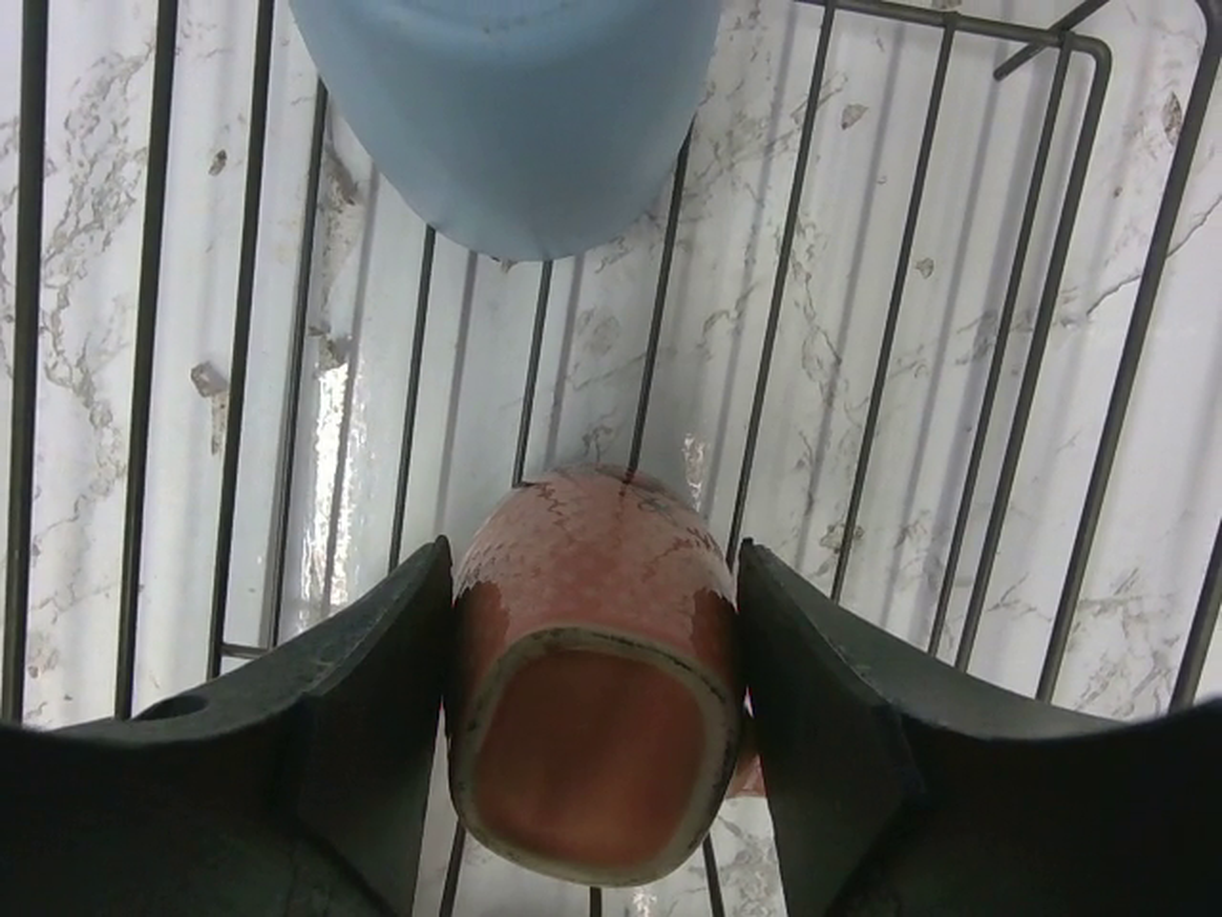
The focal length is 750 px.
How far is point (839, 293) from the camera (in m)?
0.215
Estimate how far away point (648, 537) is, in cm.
14.4
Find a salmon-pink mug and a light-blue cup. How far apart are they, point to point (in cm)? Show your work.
Salmon-pink mug: pixel (594, 652), depth ≈ 11.4 cm
Light-blue cup: pixel (508, 115), depth ≈ 9.6 cm
Gap in the image plane ≈ 7.4 cm
Depth gap = 11.4 - 9.6 = 1.8 cm
Distance = √(gap in the image plane² + depth gap²) = √(7.4² + 1.8²) = 7.6 cm
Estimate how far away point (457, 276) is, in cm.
21.1
